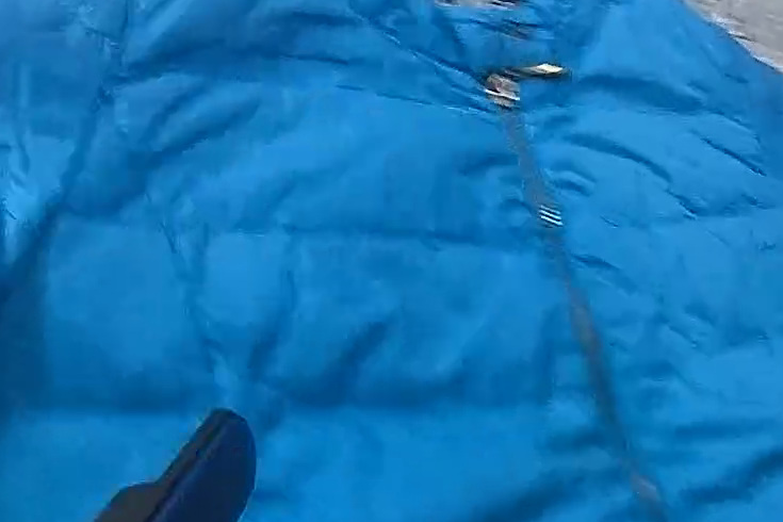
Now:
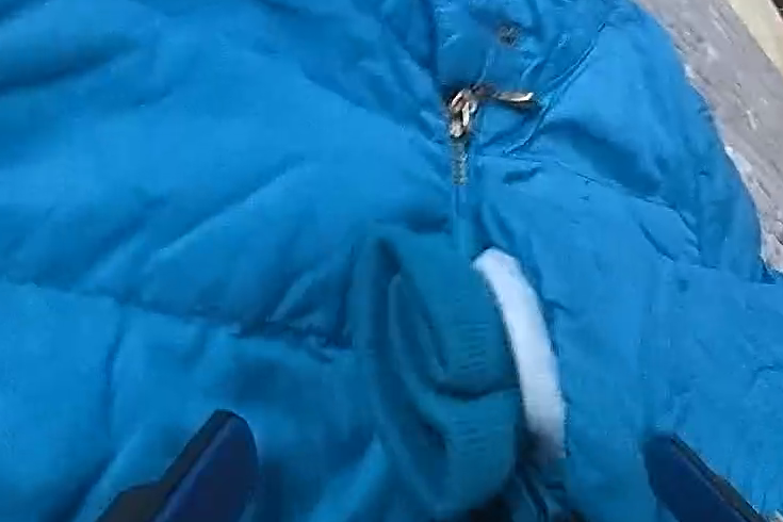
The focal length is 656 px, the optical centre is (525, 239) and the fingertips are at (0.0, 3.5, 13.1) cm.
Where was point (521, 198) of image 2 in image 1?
[569, 134]
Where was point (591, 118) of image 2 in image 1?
[617, 69]
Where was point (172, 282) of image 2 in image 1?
[316, 216]
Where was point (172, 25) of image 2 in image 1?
[285, 88]
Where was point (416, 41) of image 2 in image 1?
[446, 55]
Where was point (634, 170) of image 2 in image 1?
[672, 95]
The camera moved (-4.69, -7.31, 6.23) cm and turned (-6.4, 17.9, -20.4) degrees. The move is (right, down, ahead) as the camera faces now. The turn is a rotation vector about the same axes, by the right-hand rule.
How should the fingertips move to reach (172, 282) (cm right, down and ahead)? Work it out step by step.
In image 1: (316, 216)
Lens distortion: large, but it has little effect on this depth
With the camera's turn undone = (316, 216) rotated by (6.4, -17.9, 20.4) degrees = (95, 7)
Shift in y = 7 - 282 = -275 px
Pixels from centre = 7 - 239 = -232 px
Depth = (focal length * move down - pixels from centre * move ahead) / shift = (656 * (-7.31) - (-232) * 6.23) / (-275) = (-4795.36 - (-1445.36)) / (-275) = -3350 / (-275) = 12.2 cm
Right of the camera ≈ -7.4 cm
Down from the camera ≈ 0.9 cm
Offset = (right, down, depth) - fingertips = (-7.4, 0.9, 12.2) - (0.0, 3.5, 13.1) = (-7.4, -2.6, -0.9) cm
Would the fingertips close on that exact spot? no
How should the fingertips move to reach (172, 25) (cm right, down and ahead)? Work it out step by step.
In image 1: (285, 88)
Lens distortion: large, but it has little effect on this depth
With the camera's turn undone = (285, 88) rotated by (6.4, -17.9, 20.4) degrees = (104, -159)
Shift in y = -159 - 25 = -184 px
Pixels from centre = -159 - 239 = -398 px
Depth = (focal length * move down - pixels from centre * move ahead) / shift = (656 * (-7.31) - (-398) * 6.23) / (-184) = (-4795.36 - (-2479.54)) / (-184) = -2315.82 / (-184) = 12.6 cm
Right of the camera ≈ -7.9 cm
Down from the camera ≈ -4.8 cm
Offset = (right, down, depth) - fingertips = (-7.9, -4.8, 12.6) - (0.0, 3.5, 13.1) = (-7.9, -8.3, -0.5) cm
Would the fingertips close on that exact spot? no
